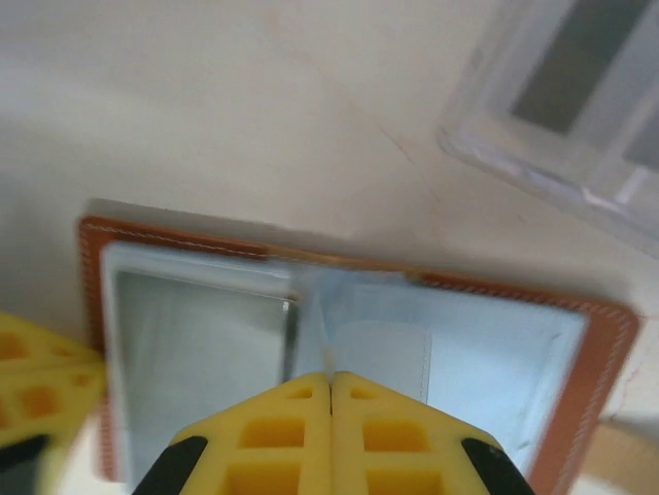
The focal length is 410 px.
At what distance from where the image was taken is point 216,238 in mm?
120

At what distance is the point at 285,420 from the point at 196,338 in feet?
0.212

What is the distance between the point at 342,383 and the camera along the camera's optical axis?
0.083 m

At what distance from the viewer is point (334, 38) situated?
0.331 ft

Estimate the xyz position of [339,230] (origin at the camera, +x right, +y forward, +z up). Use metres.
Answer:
(0.003, 0.116, 0.005)

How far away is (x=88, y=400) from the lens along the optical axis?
4.63 inches

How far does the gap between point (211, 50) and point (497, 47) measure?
0.237ft

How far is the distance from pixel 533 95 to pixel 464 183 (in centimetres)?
2.7

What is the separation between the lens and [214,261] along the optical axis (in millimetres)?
118

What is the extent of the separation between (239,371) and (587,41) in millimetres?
130

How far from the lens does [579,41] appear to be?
0.095 metres

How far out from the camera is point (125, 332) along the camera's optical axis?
12.7 centimetres

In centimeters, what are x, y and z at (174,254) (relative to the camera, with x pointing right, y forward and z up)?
(-4.5, 11.9, -0.2)

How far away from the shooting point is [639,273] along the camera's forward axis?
0.363 feet

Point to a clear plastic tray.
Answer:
[577, 93]

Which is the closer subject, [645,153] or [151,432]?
[645,153]

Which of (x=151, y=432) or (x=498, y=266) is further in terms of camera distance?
(x=151, y=432)
